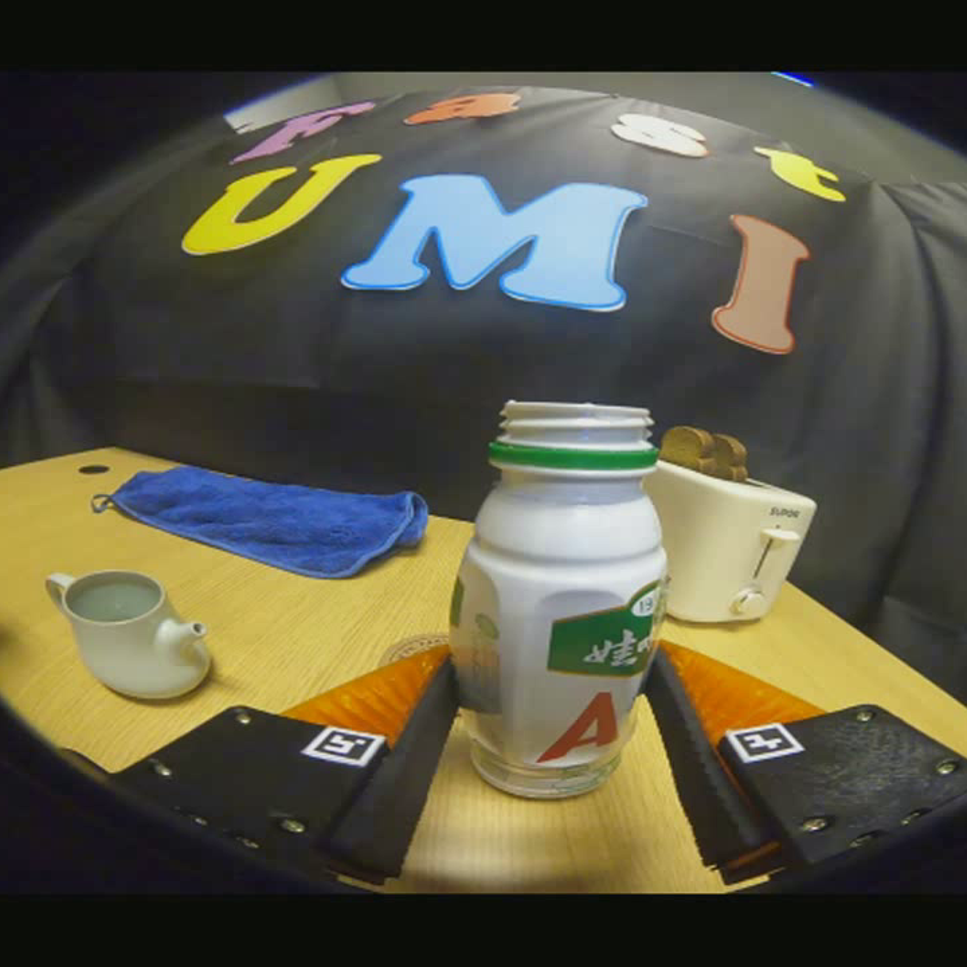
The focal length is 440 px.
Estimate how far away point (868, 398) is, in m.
0.502
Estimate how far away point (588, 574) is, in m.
0.098
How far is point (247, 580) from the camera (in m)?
0.282
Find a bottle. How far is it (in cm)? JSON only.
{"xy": [562, 572], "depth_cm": 9.8}
